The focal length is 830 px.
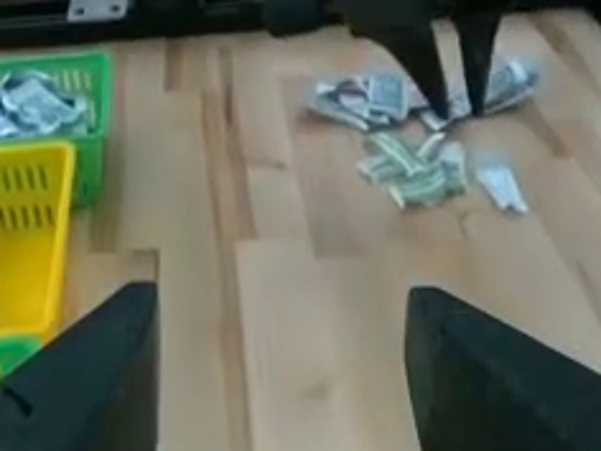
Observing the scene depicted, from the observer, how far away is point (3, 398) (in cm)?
7.1

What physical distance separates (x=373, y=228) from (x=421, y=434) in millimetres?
392

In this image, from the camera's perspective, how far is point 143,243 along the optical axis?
0.48 m

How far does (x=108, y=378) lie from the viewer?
76 millimetres

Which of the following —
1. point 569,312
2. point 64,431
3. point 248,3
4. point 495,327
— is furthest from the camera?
point 248,3

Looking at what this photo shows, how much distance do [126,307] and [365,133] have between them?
1.589 feet

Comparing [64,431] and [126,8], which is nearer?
[64,431]

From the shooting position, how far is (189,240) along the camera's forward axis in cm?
48.1

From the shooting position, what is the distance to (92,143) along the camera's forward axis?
478 millimetres

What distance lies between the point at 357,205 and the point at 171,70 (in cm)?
22.4

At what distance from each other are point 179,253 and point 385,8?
18.0 cm

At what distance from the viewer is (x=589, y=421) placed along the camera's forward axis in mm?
73

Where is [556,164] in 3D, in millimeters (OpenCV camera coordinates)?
(161, -40, 542)

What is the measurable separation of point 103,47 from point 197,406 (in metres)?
0.40

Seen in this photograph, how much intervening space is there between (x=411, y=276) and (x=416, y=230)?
0.04 m

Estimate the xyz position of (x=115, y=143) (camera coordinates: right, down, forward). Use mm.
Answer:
(-129, -57, 563)

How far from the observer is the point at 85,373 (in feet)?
0.25

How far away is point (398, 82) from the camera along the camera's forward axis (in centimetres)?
60.6

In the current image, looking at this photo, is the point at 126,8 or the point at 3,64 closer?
the point at 3,64

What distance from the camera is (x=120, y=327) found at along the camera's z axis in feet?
0.29

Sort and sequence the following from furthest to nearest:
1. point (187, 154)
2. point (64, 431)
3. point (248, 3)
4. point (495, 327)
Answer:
1. point (248, 3)
2. point (187, 154)
3. point (495, 327)
4. point (64, 431)

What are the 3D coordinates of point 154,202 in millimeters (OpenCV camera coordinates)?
(-92, -15, 510)

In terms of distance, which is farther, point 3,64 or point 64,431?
point 3,64
